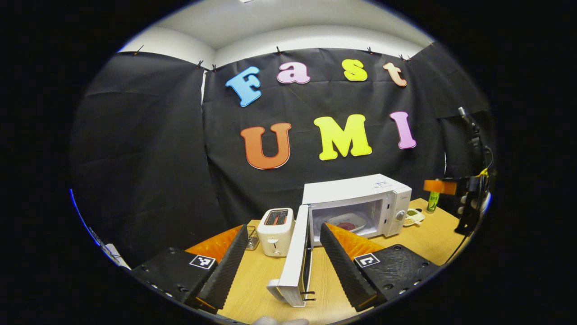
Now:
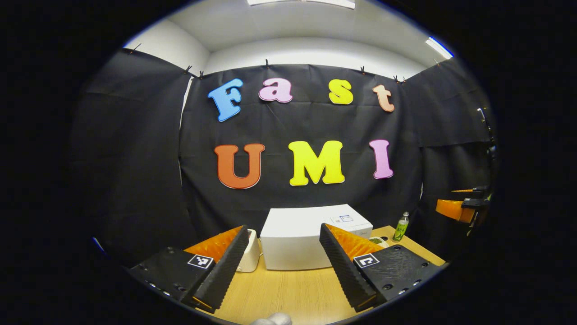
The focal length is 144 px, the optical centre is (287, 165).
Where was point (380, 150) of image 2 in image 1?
[401, 122]
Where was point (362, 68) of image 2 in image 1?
[369, 49]
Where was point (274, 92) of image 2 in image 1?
[291, 75]
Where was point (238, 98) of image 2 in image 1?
[257, 84]
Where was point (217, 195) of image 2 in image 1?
[247, 178]
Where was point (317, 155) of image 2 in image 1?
[343, 129]
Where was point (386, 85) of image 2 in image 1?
[395, 62]
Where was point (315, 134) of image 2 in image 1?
[337, 109]
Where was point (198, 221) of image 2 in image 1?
[228, 208]
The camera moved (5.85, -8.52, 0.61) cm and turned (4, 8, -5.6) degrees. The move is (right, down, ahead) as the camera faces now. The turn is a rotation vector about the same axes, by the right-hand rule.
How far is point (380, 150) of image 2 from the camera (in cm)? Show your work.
Same point in image 1: (401, 122)
Lens distortion: too large to triangulate
Depth by eye ≈ 79.1 cm
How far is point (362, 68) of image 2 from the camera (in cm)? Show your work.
Same point in image 1: (369, 49)
Lens distortion: too large to triangulate
Depth by eye ≈ 78.6 cm
